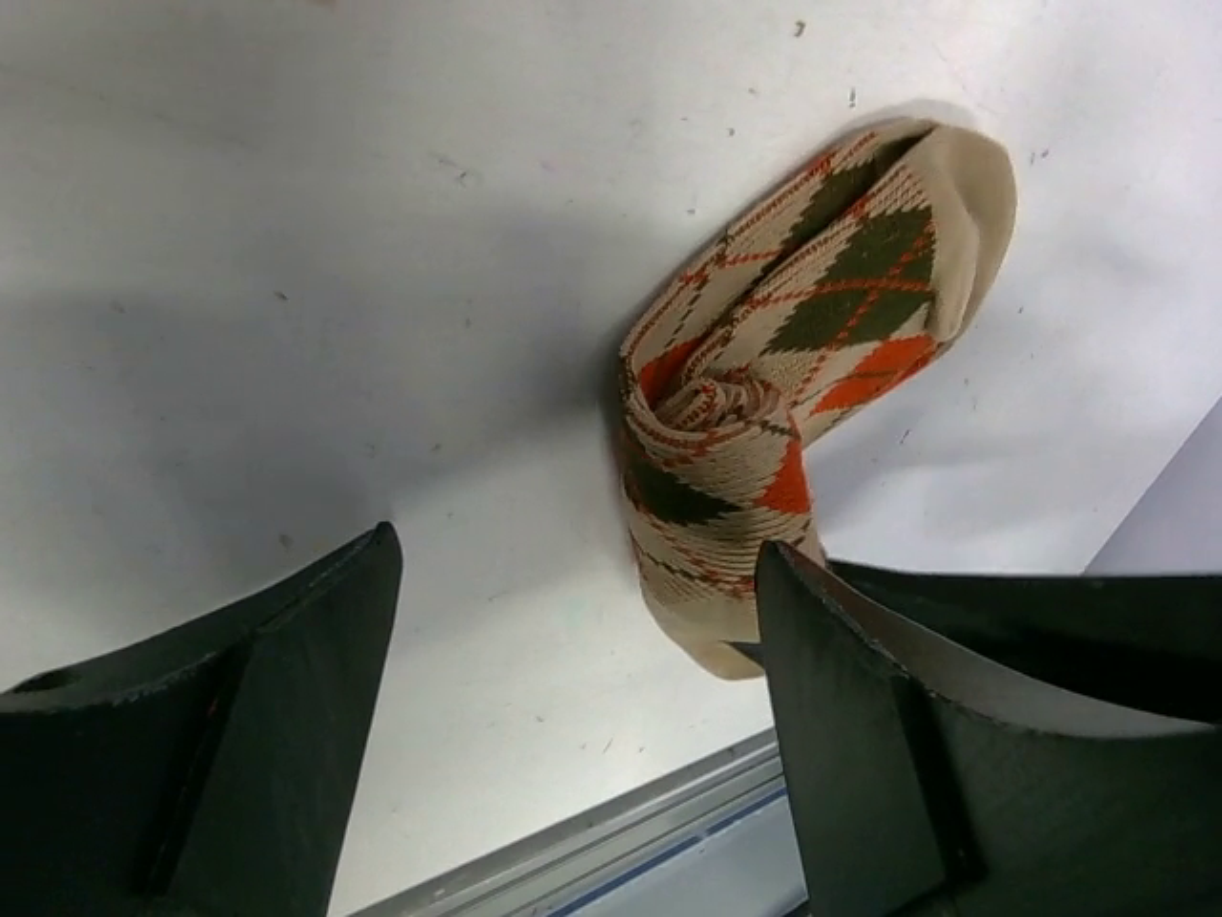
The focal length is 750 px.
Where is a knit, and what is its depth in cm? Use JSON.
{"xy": [846, 281], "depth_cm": 17.9}
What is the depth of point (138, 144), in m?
0.097
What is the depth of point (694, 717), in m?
0.319
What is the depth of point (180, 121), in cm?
9.8
